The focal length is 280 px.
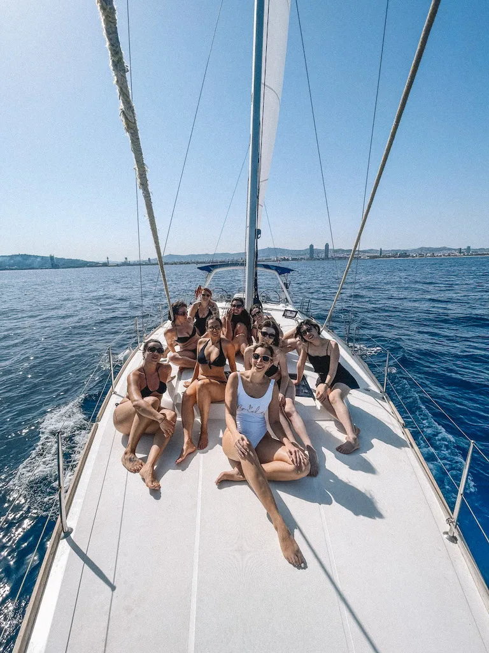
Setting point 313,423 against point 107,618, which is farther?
point 313,423

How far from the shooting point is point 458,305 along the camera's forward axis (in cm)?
2181

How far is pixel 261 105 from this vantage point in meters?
5.60

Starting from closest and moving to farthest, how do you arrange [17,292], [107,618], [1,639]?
[107,618] < [1,639] < [17,292]

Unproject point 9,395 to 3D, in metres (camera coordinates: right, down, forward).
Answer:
(-6.88, 2.02, 8.16)

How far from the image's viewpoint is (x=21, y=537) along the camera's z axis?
3951 mm

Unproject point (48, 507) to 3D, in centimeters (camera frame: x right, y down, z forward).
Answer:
(-308, 284, 437)

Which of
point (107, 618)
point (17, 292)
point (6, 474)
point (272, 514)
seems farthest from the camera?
point (17, 292)

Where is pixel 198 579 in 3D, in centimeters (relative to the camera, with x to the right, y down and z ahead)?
(-35, 193, 212)

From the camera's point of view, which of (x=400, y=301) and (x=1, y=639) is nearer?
(x=1, y=639)

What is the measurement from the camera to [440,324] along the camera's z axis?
53.8 feet

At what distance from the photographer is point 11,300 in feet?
98.1

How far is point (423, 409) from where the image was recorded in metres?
7.18

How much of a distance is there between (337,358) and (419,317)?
56.6ft

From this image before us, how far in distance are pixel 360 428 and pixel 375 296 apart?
27.3 metres

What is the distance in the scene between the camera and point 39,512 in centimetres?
432

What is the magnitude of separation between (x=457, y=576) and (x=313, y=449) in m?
1.45

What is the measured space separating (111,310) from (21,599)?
69.5 feet

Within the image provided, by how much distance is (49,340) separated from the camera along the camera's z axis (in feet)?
45.5

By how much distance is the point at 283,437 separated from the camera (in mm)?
3119

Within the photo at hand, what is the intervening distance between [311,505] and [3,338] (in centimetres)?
1795

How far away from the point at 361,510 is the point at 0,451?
22.6ft

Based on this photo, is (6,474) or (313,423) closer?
(313,423)
